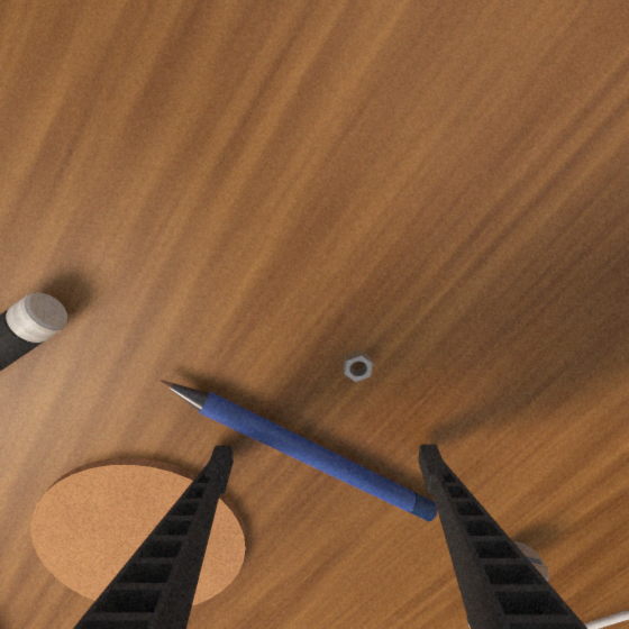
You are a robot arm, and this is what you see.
How far off is the pen at x=304, y=450 from whoever took this picture? A rough figure will do. Tell me briefly.
15 centimetres, roughly.
From this vantage point, how far off is point x=248, y=34? A rough figure will do. Tell me briefly.
10 centimetres or so.
Compare the depth of the coaster at x=119, y=518 and point x=193, y=221; which is closer to the camera? Answer in a sentence.
That would be point x=193, y=221.
What is the direct line distance between the nut at x=359, y=372 and the coaster at x=119, y=518? A rough figure will do. Tell me briefly.
Approximately 12 centimetres.
The nut at x=359, y=372 is how far from the camera? A rough figure will do. Tell me briefly.
About 14 centimetres from the camera.
How far back from the lens is point x=462, y=373? A rough figure will do. Tell me briefly.
Depth: 15 centimetres.
In three-dimensional space, how far apart are point x=248, y=34 and the pen at x=304, y=450? A rough figure will do. Answer in a sentence.
I get 14 centimetres.
Along the viewing direction, how far away is point x=566, y=242? A rough figure will do. Answer in a sentence.
Point x=566, y=242 sits about 13 centimetres away.
